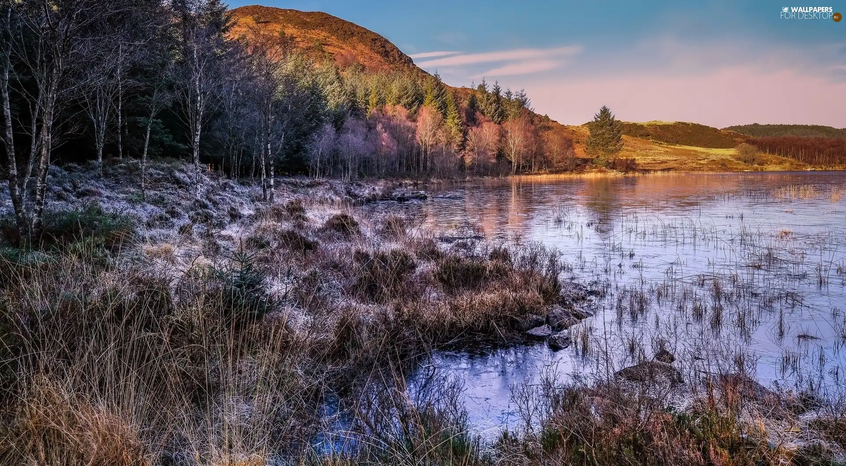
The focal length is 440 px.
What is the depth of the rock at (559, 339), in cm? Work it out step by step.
Endpoints: (548, 344), (571, 337)
Physical size ~ 35.3 cm
Size in pixels = sqrt((571 - 548)**2 + (344 - 337)**2) = 24 px
Distance = focal length * physical size / size in pixels = 440 * 35.3 / 24 = 647.2 cm
